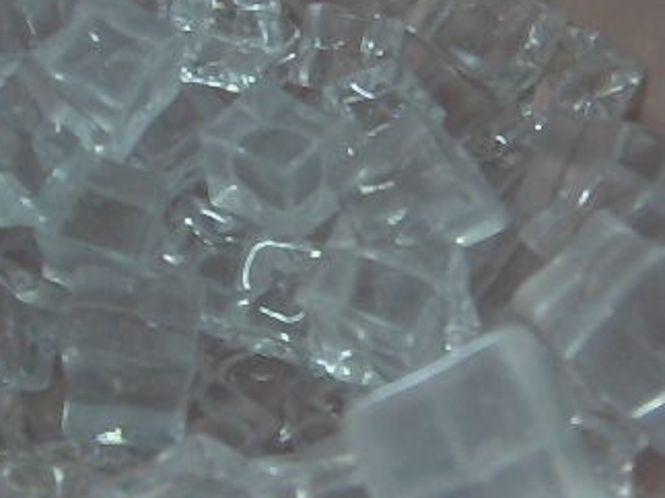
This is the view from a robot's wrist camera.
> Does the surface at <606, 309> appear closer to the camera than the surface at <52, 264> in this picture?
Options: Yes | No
Yes
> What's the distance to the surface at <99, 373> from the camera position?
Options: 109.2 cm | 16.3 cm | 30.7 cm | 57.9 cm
16.3 cm
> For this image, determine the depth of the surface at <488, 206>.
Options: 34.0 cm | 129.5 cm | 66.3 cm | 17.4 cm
17.4 cm
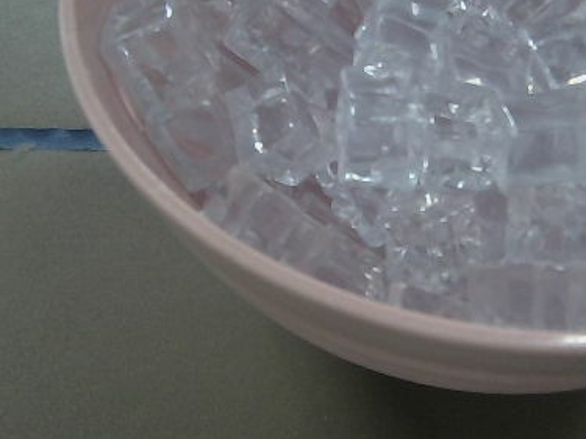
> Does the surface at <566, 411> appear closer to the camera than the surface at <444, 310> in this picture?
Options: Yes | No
No
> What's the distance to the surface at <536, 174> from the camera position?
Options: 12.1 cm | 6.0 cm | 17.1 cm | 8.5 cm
17.1 cm
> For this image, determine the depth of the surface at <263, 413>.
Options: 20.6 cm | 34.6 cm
20.6 cm
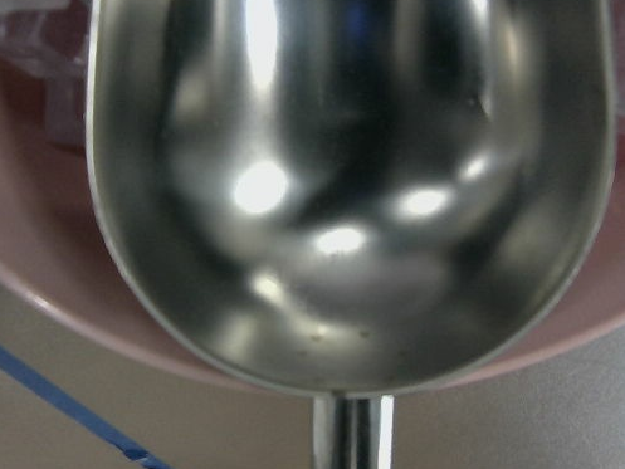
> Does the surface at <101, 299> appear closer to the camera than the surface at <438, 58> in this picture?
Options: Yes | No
No
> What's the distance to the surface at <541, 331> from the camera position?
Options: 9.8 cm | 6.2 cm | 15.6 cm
15.6 cm
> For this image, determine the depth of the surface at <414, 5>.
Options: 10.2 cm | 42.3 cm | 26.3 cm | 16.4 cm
10.2 cm
